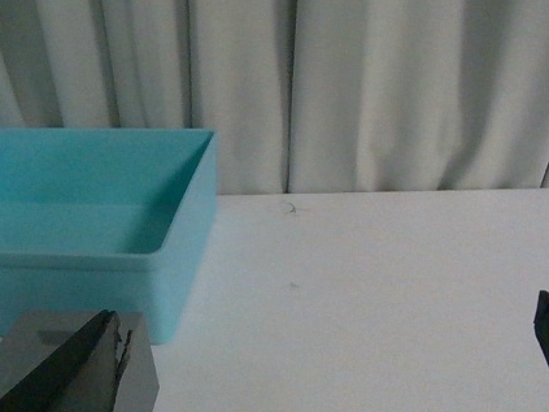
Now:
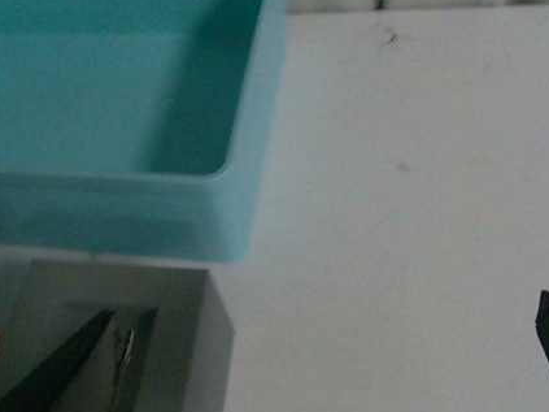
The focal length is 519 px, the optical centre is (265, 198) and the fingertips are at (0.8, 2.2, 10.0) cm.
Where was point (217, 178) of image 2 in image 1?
[157, 255]
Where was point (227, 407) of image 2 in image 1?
out of view
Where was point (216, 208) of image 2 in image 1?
[154, 282]
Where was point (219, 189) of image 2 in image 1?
[158, 264]
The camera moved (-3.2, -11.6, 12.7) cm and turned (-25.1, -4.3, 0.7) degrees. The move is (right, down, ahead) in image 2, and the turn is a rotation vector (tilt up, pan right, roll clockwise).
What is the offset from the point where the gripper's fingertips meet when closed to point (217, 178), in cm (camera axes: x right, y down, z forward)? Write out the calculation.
Same point in image 1: (157, 255)
Lens distortion: small
Corrected for the turn = (157, 255) rotated by (25.1, 4.3, -0.7) degrees = (193, 23)
Disparity in y = 23 − 178 = -155 px
Pixels from centre = 23 − 198 = -175 px
Depth = (focal length × move down − pixels from centre × move ahead) / disparity = (519 × (-11.6) − (-175) × 12.7) / (-155) = (-6020.4 − (-2222.5)) / (-155) = -3797.9 / (-155) = 24.5 cm
Right of the camera = (x − centre x) × depth / focal length = (217 − 265) × 24.5 / 519 = -2.3 cm
Down from the camera = (y − centre y) × depth / focal length = (178 − 198) × 24.5 / 519 = -0.9 cm
From the fingertips = (right, down, depth) − fingertips = (-2.3, -0.9, 24.5) − (0.8, 2.2, 10.0) = (-3.1, -3.1, 14.5) cm
Between the fingers? no
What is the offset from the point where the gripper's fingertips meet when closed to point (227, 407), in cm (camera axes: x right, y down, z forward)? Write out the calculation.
Same point in image 1: out of view, so can't triangulate
Estimated depth ≈ 28.6 cm
Right of the camera = (x − centre x) × depth / focal length = (227 − 265) × 28.6 / 519 = -2.1 cm
Down from the camera = (y − centre y) × depth / focal length = (407 − 198) × 28.6 / 519 = 11.5 cm
From the fingertips = (right, down, depth) − fingertips = (-2.1, 11.5, 28.6) − (0.8, 2.2, 10.0) = (-2.9, 9.3, 18.6) cm
Between the fingers? no
